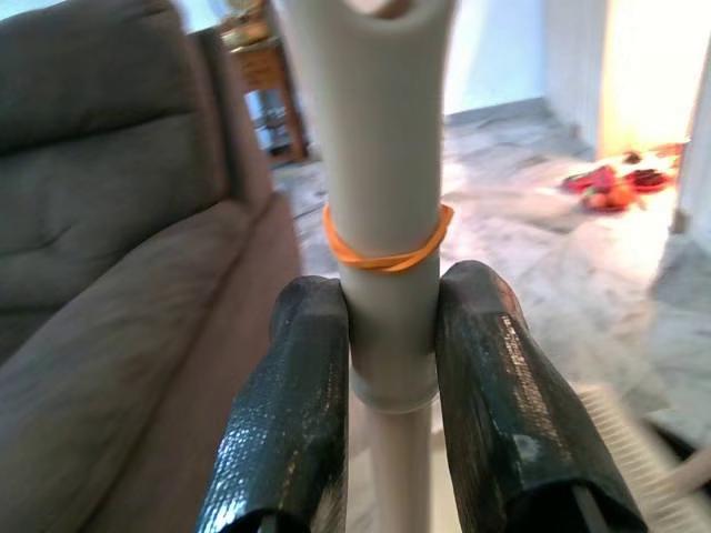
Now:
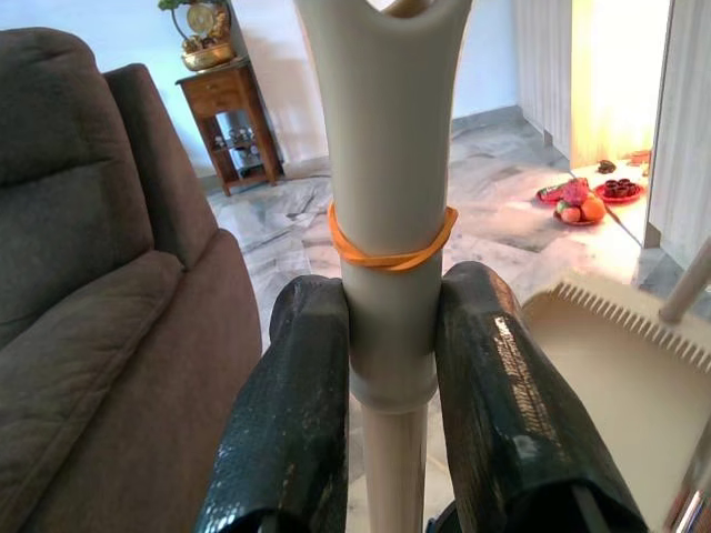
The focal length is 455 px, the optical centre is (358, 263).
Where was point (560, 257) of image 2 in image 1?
[587, 239]
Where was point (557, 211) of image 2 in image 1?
[583, 197]
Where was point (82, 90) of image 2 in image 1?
[177, 46]
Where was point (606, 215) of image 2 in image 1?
[632, 202]
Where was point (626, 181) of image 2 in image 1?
[652, 171]
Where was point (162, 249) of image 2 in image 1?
[236, 198]
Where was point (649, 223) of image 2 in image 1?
[678, 210]
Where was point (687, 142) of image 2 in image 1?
out of view
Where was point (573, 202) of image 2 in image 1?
[600, 189]
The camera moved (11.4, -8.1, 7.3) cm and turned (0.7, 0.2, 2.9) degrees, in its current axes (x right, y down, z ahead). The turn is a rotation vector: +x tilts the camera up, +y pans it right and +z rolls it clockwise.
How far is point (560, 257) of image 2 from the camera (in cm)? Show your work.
Match in image 1: (587, 239)
Lens distortion: small
With the camera's turn undone = (587, 239) rotated by (-0.7, -0.2, -2.9) degrees = (583, 233)
Disparity in y = 233 − 257 = -24 px
Pixels from centre = 233 − 263 = -30 px
Depth = (focal length × move down − pixels from centre × move ahead) / disparity = (455 × (-8.1) − (-30) × 7.3) / (-24) = (-3685.5 − (-219)) / (-24) = -3466.5 / (-24) = 144.4 cm
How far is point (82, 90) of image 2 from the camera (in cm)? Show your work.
Match in image 1: (177, 46)
Lens distortion: small
With the camera's turn undone = (177, 46) rotated by (-0.7, -0.2, -2.9) degrees = (166, 62)
Disparity in x = 166 − 82 = 84 px
Pixels from centre = 166 − 358 = -192 px
Depth = (focal length × move right − pixels from centre × move ahead) / disparity = (455 × 11.4 − (-192) × 7.3) / 84 = (5187 − (-1401.6)) / 84 = 6588.6 / 84 = 78.4 cm
